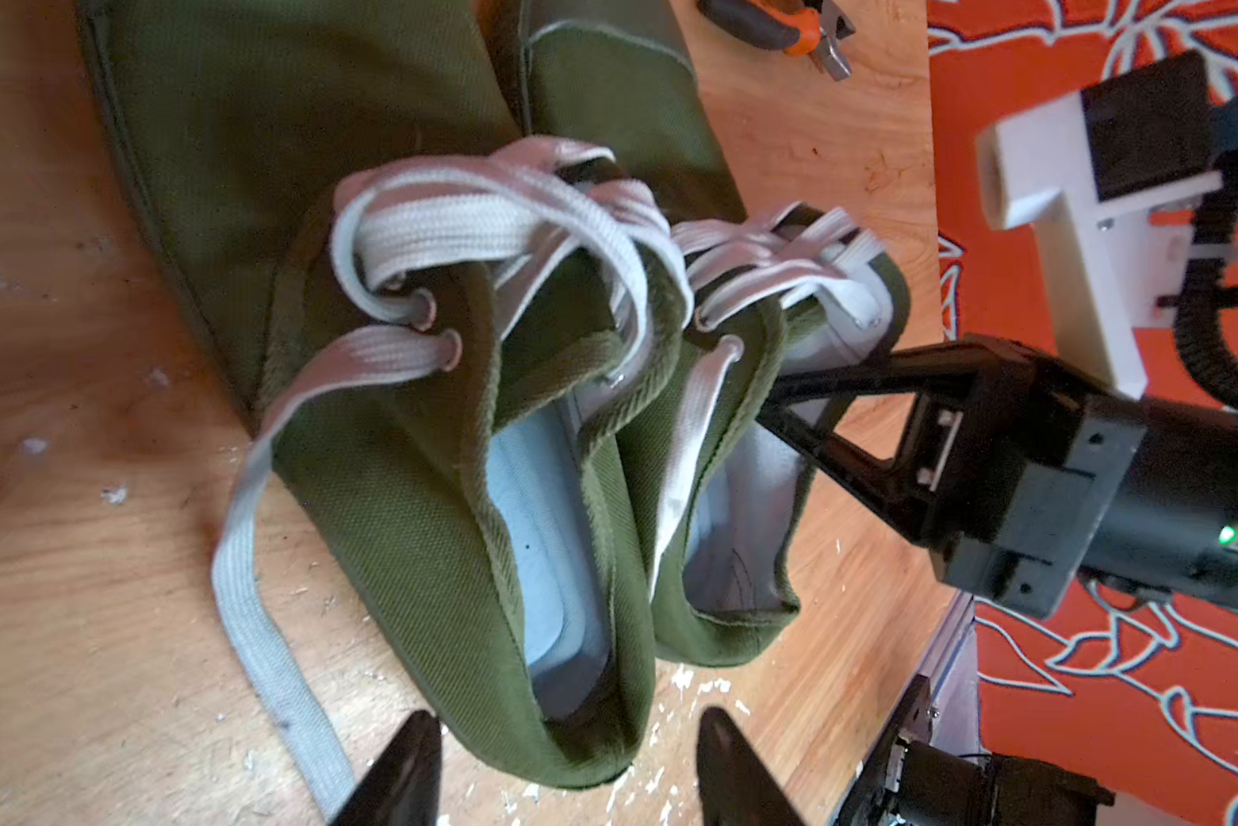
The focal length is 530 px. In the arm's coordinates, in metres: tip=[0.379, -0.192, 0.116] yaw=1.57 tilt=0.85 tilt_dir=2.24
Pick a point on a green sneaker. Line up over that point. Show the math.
Green sneaker: at (438, 357)
Going straight down, the gripper lands at: (421, 645)
Gap right in the image ≈ -0.012 m, ignoring height (the point only appears right of the landing spot because of the viewpoint)
Gap up in the image ≈ 0.065 m
Image right, in the arm's axes = (cos(yaw), sin(yaw)) = (cos(1.57), sin(1.57)) = (0.001, 1.000)
Image up, in the arm's axes = (-sin(yaw), cos(yaw)) = (-1.000, 0.001)
Move = gap right · image right + gap up · image up = -0.012 · (0.001, 1.000) + 0.065 · (-1.000, 0.001) = (-0.065, -0.012) m
Goal = tip + move = (0.379, -0.192) + (-0.065, -0.012) = (0.314, -0.204) m
Length of the move = √((-0.065)² + (-0.012)²) = 0.066 m
Already lined up (within 0.02 m)? 0.066 ≥ 0.02, so no
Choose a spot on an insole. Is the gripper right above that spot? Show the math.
Insole: at (565, 555)
Going straight down, the gripper lands at: (421, 645)
Gap right in the image ≈ 0.060 m
Gap up in the image ≈ 0.011 m
Image right, in the arm's axes = (cos(yaw), sin(yaw)) = (cos(1.57), sin(1.57)) = (0.001, 1.000)
Image up, in the arm's axes = (-sin(yaw), cos(yaw)) = (-1.000, 0.001)
Move = gap right · image right + gap up · image up = 0.060 · (0.001, 1.000) + 0.011 · (-1.000, 0.001) = (-0.011, 0.060) m
Goal = tip + move = (0.379, -0.192) + (-0.011, 0.060) = (0.368, -0.132) m
Length of the move = √((-0.011)² + 0.060²) = 0.061 m
Lined up (within 0.02 m)? 0.061 ≥ 0.02, so no
